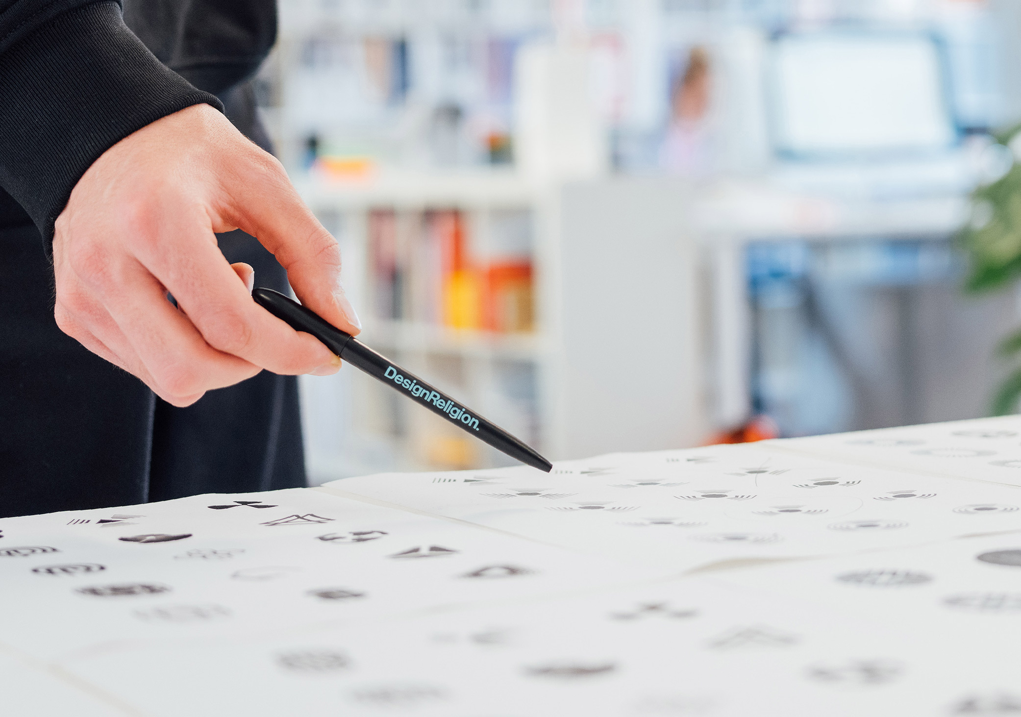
**If I'm looking through this camera, how far away is the white shelving unit at (547,371) in centimeters? Tell me briefly.**
Looks like 445 centimeters.

**At what distance from the camera does point (849,74) appear in centimeters? Tell me briefly.**
I'd say 514 centimeters.

**Tell me the distance between the white shelving unit at (547,371) and point (858,185). Answer in centimeters. Tell me briefly.**
The distance is about 145 centimeters.

**Is point (133,154) more distant from the camera than 77 centimeters? True or false?**
True.

**Point (16,333) to point (133,154), how far in centimeters? Tell me briefly.**
My estimate is 44 centimeters.

